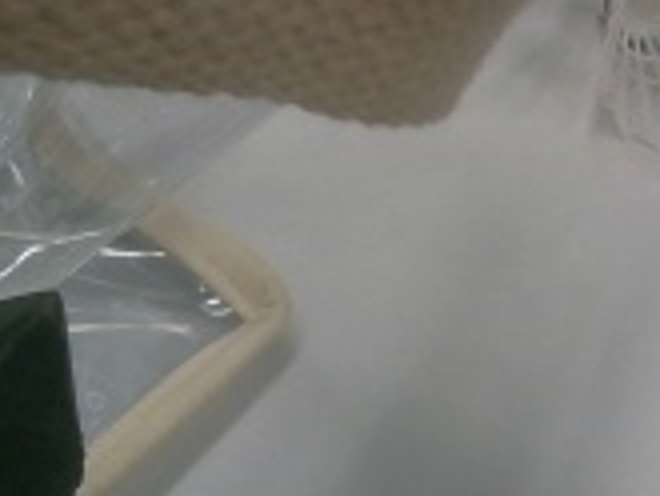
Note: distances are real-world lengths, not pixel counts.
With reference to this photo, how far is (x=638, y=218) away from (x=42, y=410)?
0.597ft

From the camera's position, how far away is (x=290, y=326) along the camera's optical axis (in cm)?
18.0

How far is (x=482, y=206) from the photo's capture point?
21.8 centimetres

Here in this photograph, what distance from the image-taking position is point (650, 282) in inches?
8.23

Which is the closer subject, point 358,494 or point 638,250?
point 358,494

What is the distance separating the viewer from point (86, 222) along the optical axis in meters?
0.178

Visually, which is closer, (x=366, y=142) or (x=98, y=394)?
(x=98, y=394)

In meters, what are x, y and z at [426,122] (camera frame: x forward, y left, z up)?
(0.077, -0.009, 0.011)

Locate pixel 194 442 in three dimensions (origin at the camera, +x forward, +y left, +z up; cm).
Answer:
(15.6, 2.4, -3.5)

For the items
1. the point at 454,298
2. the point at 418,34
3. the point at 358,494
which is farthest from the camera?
the point at 454,298

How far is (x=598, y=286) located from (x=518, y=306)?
0.023 metres

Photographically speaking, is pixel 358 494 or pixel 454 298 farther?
pixel 454 298

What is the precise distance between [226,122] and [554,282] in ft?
0.300

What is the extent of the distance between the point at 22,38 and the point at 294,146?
178mm

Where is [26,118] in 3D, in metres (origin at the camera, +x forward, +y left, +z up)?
(0.205, 0.069, 0.030)

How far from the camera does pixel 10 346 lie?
0.078 metres

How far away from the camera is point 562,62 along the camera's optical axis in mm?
277

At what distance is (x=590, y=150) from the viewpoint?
245 millimetres

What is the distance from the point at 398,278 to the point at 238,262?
0.039m

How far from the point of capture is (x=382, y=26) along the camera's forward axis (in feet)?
0.208

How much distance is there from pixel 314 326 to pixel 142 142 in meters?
0.067

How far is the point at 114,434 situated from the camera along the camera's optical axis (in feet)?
0.475

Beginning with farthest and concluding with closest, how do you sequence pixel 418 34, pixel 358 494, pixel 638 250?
pixel 638 250
pixel 358 494
pixel 418 34
